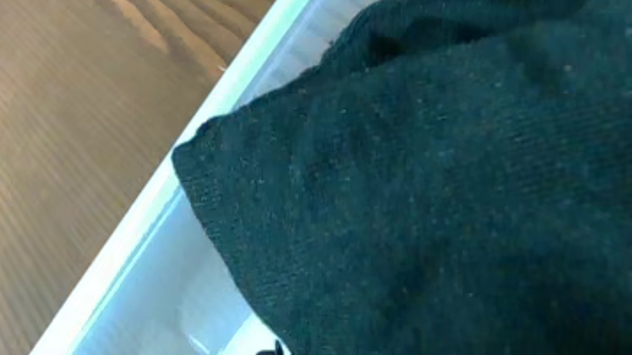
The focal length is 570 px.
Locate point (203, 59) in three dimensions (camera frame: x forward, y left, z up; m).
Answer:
(0.275, 0.055, 0.057)

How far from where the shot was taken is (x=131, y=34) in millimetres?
302

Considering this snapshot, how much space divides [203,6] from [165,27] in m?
0.024

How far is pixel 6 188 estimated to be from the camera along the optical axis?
0.317 meters

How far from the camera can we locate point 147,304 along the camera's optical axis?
25.3 centimetres

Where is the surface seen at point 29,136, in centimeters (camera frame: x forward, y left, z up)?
(31.8, 16.4, 2.3)

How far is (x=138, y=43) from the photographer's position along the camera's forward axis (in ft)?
0.976

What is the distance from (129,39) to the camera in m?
0.301

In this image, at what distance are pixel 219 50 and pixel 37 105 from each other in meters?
0.126

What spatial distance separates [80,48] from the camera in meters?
0.317

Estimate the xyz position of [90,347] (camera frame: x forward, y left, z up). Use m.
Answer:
(0.256, 0.103, -0.078)

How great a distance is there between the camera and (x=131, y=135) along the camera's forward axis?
284 millimetres

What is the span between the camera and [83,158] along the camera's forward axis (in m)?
0.295

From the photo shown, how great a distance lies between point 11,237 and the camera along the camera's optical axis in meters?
0.305
